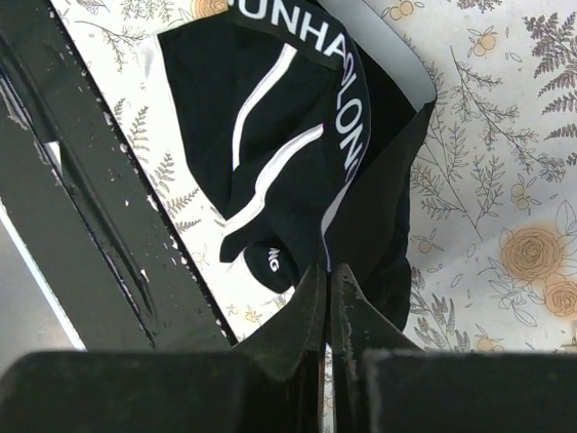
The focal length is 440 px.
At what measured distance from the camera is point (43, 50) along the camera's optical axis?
1.190ft

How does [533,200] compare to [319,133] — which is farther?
[533,200]

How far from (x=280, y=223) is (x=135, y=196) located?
13.5cm

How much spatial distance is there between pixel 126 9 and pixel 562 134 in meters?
0.33

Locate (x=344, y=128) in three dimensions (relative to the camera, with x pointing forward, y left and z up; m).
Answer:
(0.267, -0.035, 0.053)

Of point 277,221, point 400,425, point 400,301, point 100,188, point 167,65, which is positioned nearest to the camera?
point 400,425

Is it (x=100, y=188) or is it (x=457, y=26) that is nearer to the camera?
(x=457, y=26)

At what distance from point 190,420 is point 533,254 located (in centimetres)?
33.1

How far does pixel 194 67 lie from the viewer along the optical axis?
0.33 m

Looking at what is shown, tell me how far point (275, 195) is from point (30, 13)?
9.66 inches

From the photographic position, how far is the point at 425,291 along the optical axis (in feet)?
1.07

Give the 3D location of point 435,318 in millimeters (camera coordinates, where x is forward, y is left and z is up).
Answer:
(328, -112, -78)

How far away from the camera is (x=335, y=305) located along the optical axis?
10.4cm

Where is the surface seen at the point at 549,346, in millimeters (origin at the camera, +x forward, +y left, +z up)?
(313, -196, -97)

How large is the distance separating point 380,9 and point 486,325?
24.3cm

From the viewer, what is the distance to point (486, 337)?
322mm

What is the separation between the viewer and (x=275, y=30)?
0.904ft

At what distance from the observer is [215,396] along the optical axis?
0.03 metres

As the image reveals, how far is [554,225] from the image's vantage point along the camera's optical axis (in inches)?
11.78

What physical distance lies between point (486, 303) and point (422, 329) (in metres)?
0.05

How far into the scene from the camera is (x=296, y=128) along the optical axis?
296 mm

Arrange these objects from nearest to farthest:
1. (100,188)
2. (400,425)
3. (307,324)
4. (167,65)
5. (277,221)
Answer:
(400,425), (307,324), (277,221), (167,65), (100,188)
